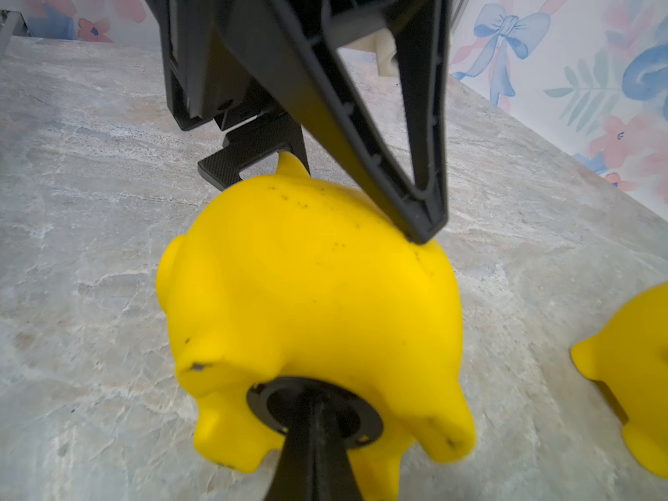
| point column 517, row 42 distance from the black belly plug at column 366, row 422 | 692 mm |
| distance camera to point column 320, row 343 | 76 mm |
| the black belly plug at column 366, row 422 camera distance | 86 mm |
